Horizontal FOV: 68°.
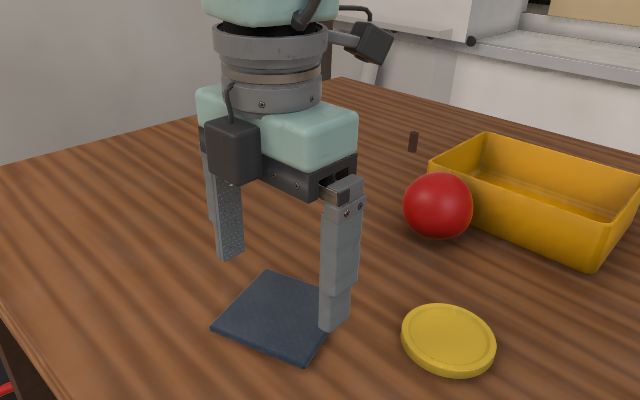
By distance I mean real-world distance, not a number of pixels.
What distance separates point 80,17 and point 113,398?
1.179 meters

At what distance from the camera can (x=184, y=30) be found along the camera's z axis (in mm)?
1456

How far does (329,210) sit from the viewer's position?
0.291 m

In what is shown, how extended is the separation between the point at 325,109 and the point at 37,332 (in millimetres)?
296

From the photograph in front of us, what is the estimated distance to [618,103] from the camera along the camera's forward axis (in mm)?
1097

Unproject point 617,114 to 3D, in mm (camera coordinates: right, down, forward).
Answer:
(687, -197, 1106)

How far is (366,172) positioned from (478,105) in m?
0.796

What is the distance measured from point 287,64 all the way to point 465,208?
0.938 feet

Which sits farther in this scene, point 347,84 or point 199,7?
point 199,7

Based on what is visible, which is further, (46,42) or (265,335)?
(46,42)

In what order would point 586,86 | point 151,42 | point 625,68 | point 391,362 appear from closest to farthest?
point 391,362, point 625,68, point 586,86, point 151,42

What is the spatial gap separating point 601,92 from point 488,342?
0.971m

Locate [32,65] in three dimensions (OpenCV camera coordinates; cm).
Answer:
(-71.2, -33.3, 118.7)

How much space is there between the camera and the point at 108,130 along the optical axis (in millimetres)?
1390

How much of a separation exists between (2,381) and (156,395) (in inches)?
34.64

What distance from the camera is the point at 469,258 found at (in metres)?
0.494

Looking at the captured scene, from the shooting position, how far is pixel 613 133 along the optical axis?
1125 mm

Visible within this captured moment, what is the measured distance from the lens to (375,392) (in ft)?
1.133

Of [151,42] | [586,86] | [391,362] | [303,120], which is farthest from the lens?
[151,42]

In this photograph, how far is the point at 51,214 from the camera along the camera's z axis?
542 mm

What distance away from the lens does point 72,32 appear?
1227 millimetres

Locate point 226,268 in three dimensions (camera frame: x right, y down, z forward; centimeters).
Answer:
(-9.1, 6.7, 46.6)

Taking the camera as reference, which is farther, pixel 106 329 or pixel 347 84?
pixel 347 84
